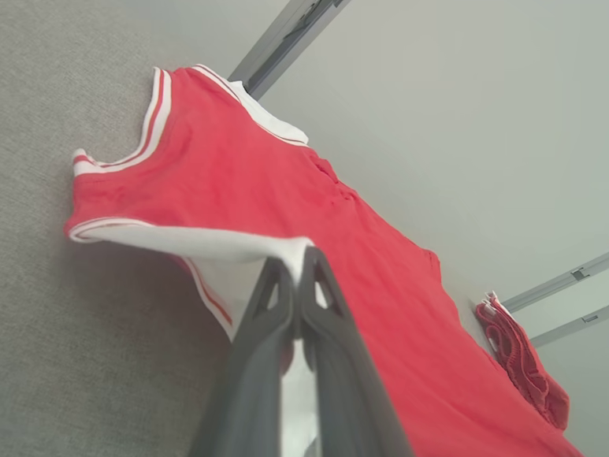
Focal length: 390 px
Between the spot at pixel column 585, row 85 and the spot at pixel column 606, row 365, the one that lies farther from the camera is the spot at pixel column 606, row 365.
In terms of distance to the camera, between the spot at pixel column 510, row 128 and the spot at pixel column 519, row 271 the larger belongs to the spot at pixel column 519, row 271.
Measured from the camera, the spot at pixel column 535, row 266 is 1.104 m away.
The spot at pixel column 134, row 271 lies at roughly 0.205 m from the camera.
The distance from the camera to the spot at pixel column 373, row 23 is 0.649 m.
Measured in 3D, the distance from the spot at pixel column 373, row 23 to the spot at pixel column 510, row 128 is 0.368 m.
